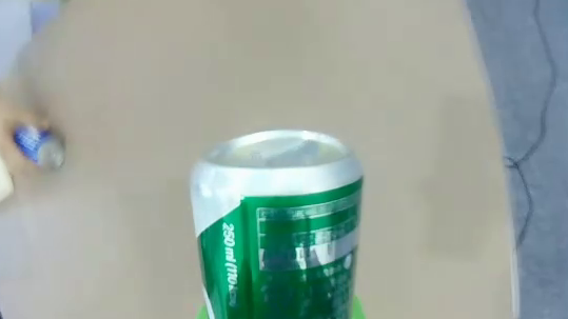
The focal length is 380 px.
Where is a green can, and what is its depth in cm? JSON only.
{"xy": [279, 256], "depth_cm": 11.1}
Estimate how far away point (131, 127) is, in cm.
49.2
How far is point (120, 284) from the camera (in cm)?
57.0
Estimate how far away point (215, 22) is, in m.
0.403
